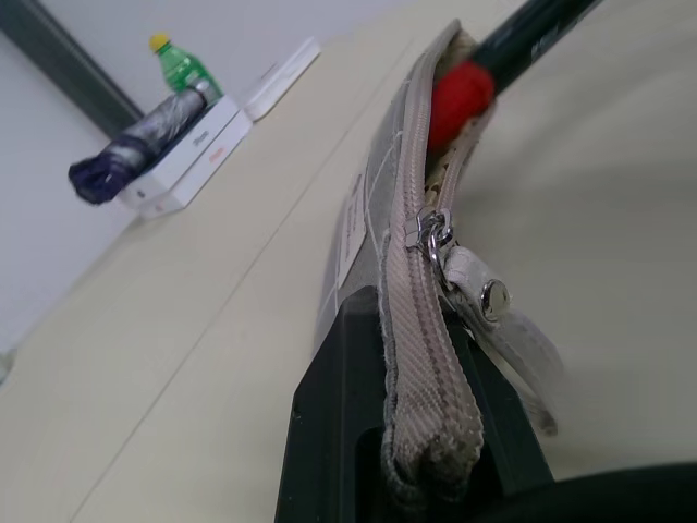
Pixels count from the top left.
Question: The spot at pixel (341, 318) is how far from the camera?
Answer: approximately 7 centimeters

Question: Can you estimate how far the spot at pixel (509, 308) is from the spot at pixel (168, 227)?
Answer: approximately 47 centimeters

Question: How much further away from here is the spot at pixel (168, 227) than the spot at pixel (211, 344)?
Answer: approximately 23 centimeters

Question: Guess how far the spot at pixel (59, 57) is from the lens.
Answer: approximately 75 centimeters

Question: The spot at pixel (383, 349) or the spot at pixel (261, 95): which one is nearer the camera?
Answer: the spot at pixel (383, 349)

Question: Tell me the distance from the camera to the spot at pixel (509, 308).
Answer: approximately 8 centimeters

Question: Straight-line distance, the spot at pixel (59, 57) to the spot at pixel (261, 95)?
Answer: approximately 45 centimeters

